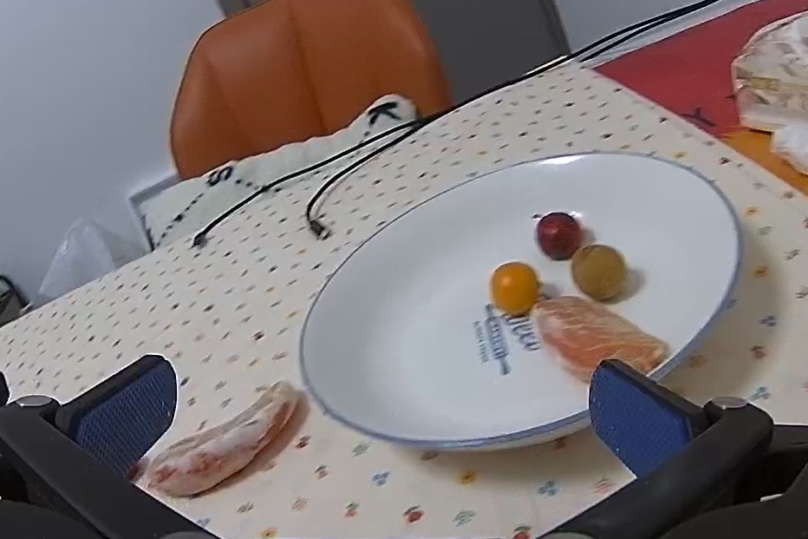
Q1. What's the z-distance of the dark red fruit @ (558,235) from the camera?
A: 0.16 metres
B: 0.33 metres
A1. B

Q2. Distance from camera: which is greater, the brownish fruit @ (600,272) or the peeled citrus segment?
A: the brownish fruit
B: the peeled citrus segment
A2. A

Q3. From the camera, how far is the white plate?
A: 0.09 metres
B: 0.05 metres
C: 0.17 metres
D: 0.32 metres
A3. D

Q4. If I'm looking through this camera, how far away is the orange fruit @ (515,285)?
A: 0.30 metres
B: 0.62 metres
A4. A

